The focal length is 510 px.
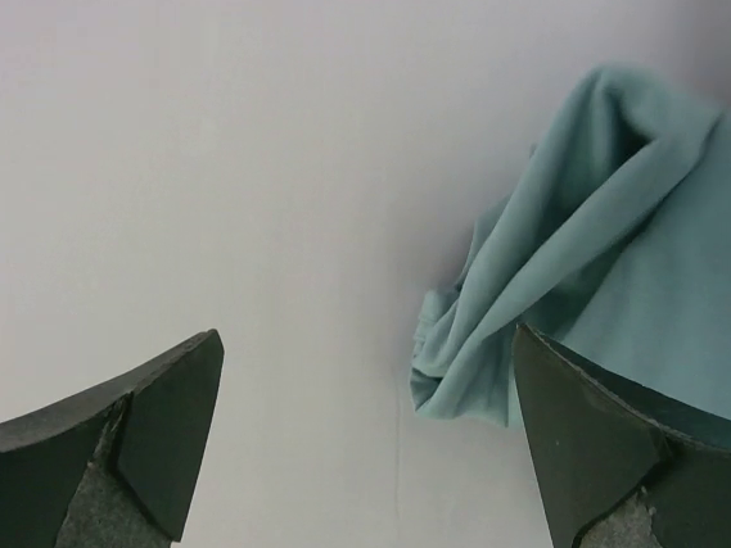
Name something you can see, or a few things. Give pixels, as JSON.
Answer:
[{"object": "teal shirt", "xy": [622, 248]}]

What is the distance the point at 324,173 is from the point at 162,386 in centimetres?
17.2

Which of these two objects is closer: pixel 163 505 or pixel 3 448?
pixel 3 448

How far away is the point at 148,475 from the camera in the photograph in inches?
3.85

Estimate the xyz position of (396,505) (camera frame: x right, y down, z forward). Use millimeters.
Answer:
(17, 131, 283)

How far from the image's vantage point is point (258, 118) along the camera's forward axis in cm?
24.7

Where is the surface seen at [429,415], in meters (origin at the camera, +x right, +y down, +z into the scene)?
(0.034, 0.075, 0.267)

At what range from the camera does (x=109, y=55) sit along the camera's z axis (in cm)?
22.7

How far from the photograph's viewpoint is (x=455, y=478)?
0.959 feet

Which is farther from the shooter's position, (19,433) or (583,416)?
(583,416)

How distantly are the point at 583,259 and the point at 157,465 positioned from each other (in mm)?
186

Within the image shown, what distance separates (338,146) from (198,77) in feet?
0.242

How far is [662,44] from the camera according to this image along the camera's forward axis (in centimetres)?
30.8

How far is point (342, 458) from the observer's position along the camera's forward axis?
27.2cm

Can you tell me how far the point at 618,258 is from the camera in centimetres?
23.0

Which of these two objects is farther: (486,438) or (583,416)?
(486,438)

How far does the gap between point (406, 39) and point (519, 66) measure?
6.9cm

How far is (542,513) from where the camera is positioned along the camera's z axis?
1.018 ft
